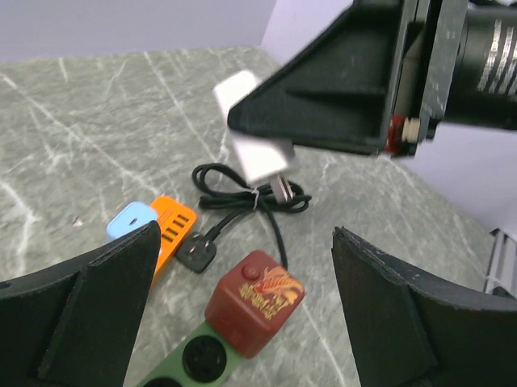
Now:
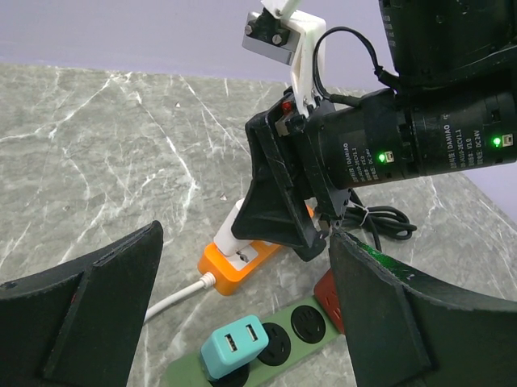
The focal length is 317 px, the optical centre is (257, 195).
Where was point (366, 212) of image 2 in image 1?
[256, 194]
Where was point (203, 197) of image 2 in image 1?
[47, 231]
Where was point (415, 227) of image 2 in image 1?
[310, 196]
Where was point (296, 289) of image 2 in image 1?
[190, 310]
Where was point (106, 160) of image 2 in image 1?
out of view
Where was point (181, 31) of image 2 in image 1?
out of view
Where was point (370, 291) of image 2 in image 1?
on the gripper
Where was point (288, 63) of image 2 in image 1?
moved
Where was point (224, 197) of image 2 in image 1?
[78, 222]
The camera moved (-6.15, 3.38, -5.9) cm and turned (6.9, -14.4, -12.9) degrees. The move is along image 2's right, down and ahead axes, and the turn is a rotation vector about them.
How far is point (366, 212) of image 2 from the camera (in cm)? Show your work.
Same point in image 1: (256, 194)
Lens distortion: small
Corrected for the turn = (256, 194) rotated by (-6.9, 14.4, 12.9) degrees = (333, 242)
Parallax in x = 333 - 366 = -33 px
Pixels from centre = 333 - 257 = 76 px
Depth = (focal length × move right - pixels from centre × move ahead) / parallax = (317 × (-6.15) - 76 × (-5.9)) / (-33) = (-1949.55 - (-448.4)) / (-33) = -1501.15 / (-33) = 45.5 cm
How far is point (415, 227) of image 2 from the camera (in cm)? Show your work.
Same point in image 1: (310, 196)
Lens distortion: small
Corrected for the turn = (310, 196) rotated by (-6.9, 14.4, 12.9) degrees = (392, 258)
Parallax in y = 258 - 227 = 31 px
Pixels from centre = 258 - 195 = 63 px
Depth = (focal length × move down - pixels from centre × move ahead) / parallax = (317 × 3.38 - 63 × (-5.9)) / 31 = (1071.46 - (-371.7)) / 31 = 1443.16 / 31 = 46.6 cm
